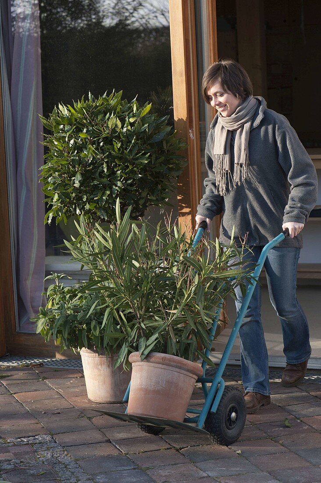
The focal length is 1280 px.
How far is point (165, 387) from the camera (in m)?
5.503
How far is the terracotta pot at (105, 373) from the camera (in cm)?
707.1
